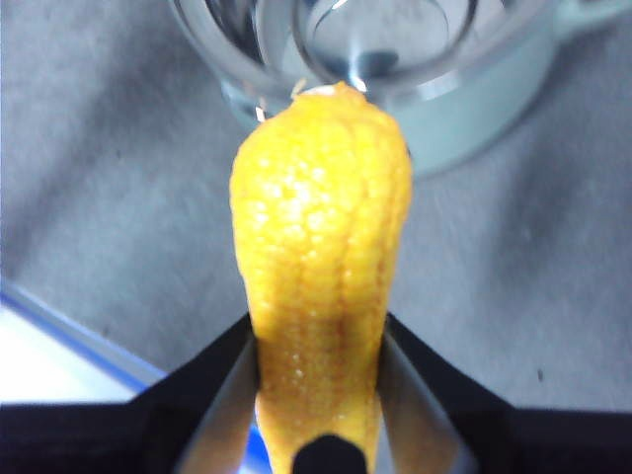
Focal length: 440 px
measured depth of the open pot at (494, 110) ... 27cm.
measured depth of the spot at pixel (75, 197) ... 43cm.
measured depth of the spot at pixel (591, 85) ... 33cm.
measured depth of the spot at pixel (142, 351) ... 39cm.
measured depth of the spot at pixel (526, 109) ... 33cm.
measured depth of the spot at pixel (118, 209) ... 41cm.
